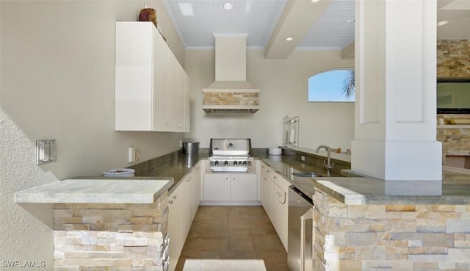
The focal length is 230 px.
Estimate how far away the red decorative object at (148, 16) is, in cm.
188.7
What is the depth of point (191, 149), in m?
4.039
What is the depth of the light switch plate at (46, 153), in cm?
104.1
